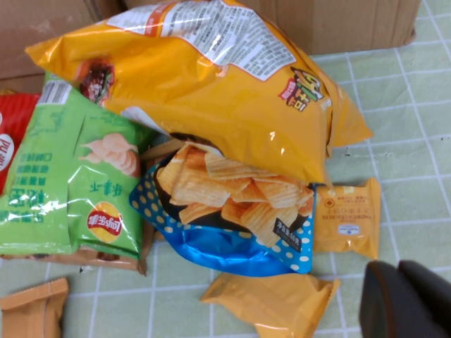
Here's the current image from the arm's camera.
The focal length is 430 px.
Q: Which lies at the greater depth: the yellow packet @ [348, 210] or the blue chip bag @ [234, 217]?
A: The yellow packet
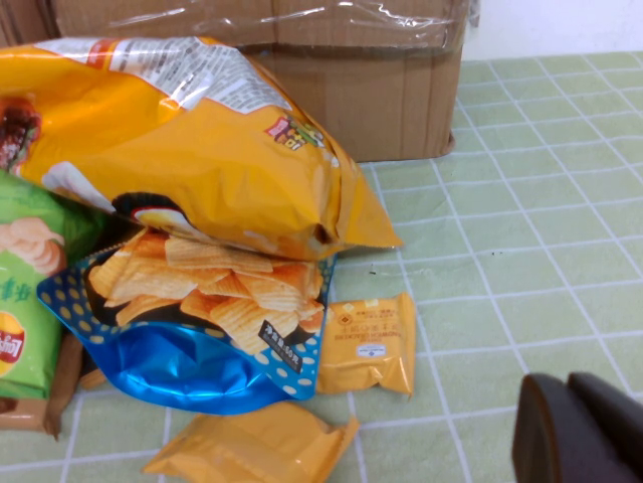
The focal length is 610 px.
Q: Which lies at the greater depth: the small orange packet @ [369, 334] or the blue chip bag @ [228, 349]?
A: The small orange packet
